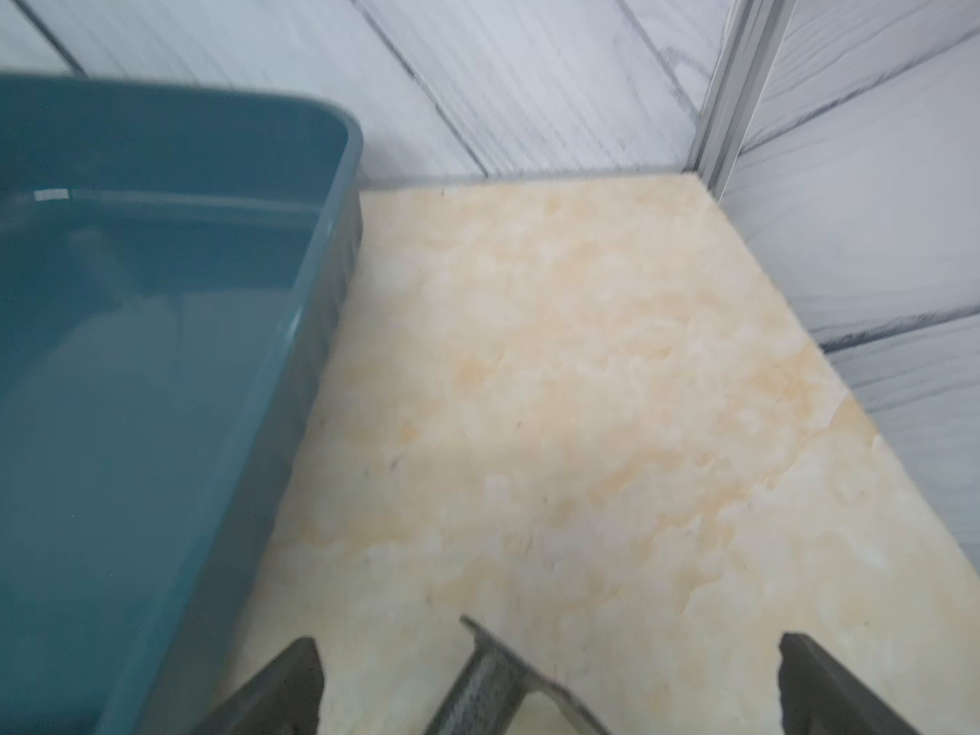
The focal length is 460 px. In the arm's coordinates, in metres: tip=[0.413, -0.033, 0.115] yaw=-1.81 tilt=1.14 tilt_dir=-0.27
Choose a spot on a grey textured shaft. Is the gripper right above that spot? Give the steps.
Grey textured shaft: at (482, 686)
Where the gripper would land: (534, 701)
Offset right in the picture ≈ -0.017 m
Offset up in the picture ≈ 0.000 m
Picture right, in the arm's axes = (cos(yaw), sin(yaw)) = (cos(-1.81), sin(-1.81)) = (-0.237, -0.972)
Picture up, in the arm's axes = (-sin(yaw), cos(yaw)) = (0.972, -0.237)
Move = offset right * picture right + offset up * picture up = -0.017 * (-0.237, -0.972) + 0.000 * (0.972, -0.237) = (0.004, 0.017) m
Goal = tip + move = (0.413, -0.033) + (0.004, 0.017) = (0.417, -0.016) m
Distance to move = sqrt(0.004^2 + 0.017^2) = 0.017 m
Lined up (within 0.02 m)? 0.017 < 0.02, so yes
